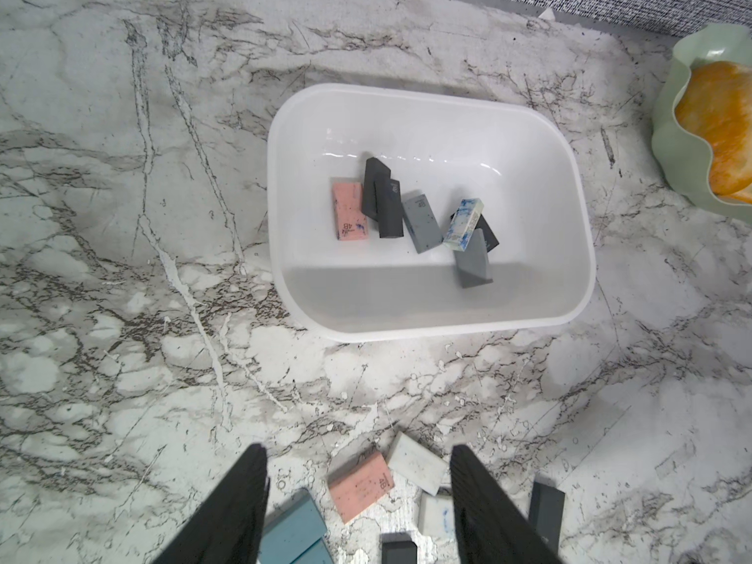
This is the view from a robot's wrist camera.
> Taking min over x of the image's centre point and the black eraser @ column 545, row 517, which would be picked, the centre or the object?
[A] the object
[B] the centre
[B]
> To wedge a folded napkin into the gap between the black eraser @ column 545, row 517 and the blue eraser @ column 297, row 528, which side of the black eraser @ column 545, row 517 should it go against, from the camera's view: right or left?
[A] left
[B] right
[A]
